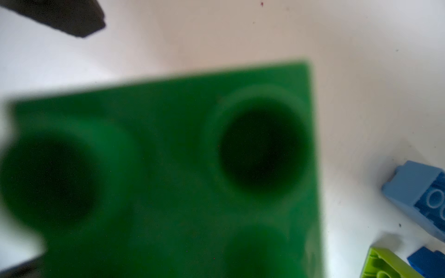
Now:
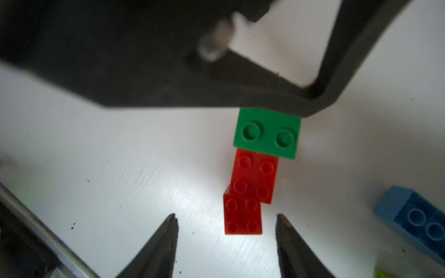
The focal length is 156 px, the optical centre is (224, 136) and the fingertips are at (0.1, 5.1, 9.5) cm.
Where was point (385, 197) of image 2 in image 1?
[398, 175]
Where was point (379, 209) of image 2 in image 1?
[388, 189]
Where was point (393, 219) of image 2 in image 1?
[413, 204]
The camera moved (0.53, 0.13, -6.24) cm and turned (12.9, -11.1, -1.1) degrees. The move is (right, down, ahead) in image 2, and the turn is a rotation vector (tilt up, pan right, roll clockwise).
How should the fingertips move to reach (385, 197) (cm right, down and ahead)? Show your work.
Match in image 1: (398, 175)
Lens distortion: small
Without the rotation = (398, 175) rotated by (-12.9, 11.1, 1.1) degrees = (514, 242)
Parallax in x = 514 - 385 = 129 px
Pixels from centre = 514 - 224 = 290 px
Depth = (focal length * move right - pixels from centre * move ahead) / parallax = (156 * 0.53 - 290 * (-6.24)) / 129 = (82.68 - (-1809.6)) / 129 = 1892.28 / 129 = 14.7 cm
Right of the camera ~ 15.1 cm
Down from the camera ~ 5.4 cm
From the fingertips = (right, down, depth) - fingertips = (15.1, 5.4, 14.7) - (0.1, 5.1, 9.5) = (15.0, 0.3, 5.2) cm
Would the fingertips close on that exact spot? no
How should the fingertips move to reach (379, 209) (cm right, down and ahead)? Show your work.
Match in image 1: (388, 189)
Lens distortion: small
Without the rotation = (388, 189) rotated by (-12.9, 11.1, 1.1) degrees = (501, 263)
Parallax in x = 501 - 379 = 122 px
Pixels from centre = 501 - 224 = 277 px
Depth = (focal length * move right - pixels from centre * move ahead) / parallax = (156 * 0.53 - 277 * (-6.24)) / 122 = (82.68 - (-1728.48)) / 122 = 1811.16 / 122 = 14.8 cm
Right of the camera ~ 14.7 cm
Down from the camera ~ 6.5 cm
From the fingertips = (right, down, depth) - fingertips = (14.7, 6.5, 14.8) - (0.1, 5.1, 9.5) = (14.6, 1.4, 5.3) cm
Would the fingertips close on that exact spot? no
